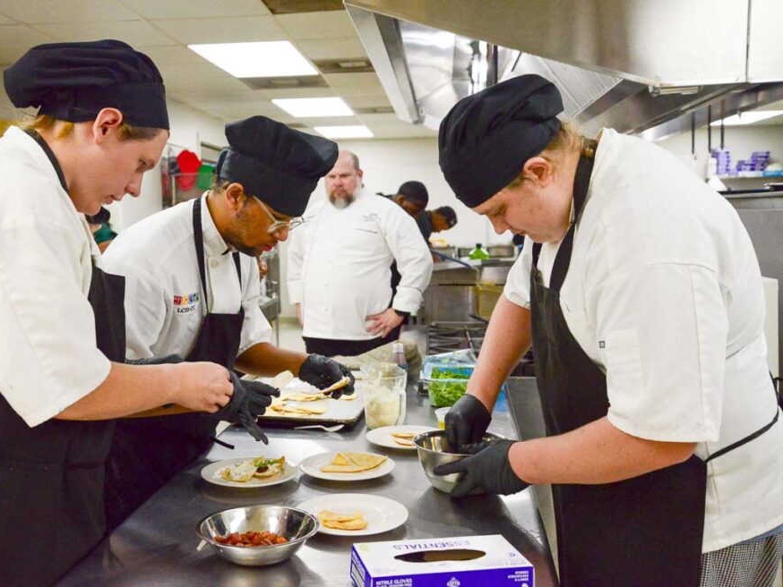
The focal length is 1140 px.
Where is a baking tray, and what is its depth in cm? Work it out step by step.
Pixel: (327, 418)
Edge pixels: (259, 417), (362, 409)
Size in the image = sqrt((362 - 259)**2 + (417 - 409)**2) = 103 px
Real size ~ 25.0 cm
Distance from the camera = focal length * real size / size in the image = 1140 * 25.0 / 103 = 276.7 cm
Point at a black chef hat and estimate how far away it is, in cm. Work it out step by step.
Pixel: (89, 81)
Edge pixels: (4, 72), (164, 92)
Size in the image = sqrt((164 - 4)**2 + (92 - 72)**2) = 161 px
Real size ~ 27.2 cm
Distance from the camera = focal length * real size / size in the image = 1140 * 27.2 / 161 = 192.6 cm
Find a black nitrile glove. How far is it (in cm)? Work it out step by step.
Pixel: (485, 470)
Edge pixels: (433, 472), (529, 483)
Size in the image = sqrt((529 - 433)**2 + (483 - 472)**2) = 97 px
Real size ~ 17.6 cm
Distance from the camera = focal length * real size / size in the image = 1140 * 17.6 / 97 = 206.8 cm
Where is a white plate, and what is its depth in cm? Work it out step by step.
Pixel: (362, 505)
Edge pixels: (296, 506), (406, 516)
Size in the image = sqrt((406 - 296)**2 + (516 - 506)**2) = 110 px
Real size ~ 20.3 cm
Distance from the camera = focal length * real size / size in the image = 1140 * 20.3 / 110 = 210.4 cm
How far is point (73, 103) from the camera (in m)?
1.928
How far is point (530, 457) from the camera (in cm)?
196.5
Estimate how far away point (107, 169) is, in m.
1.966
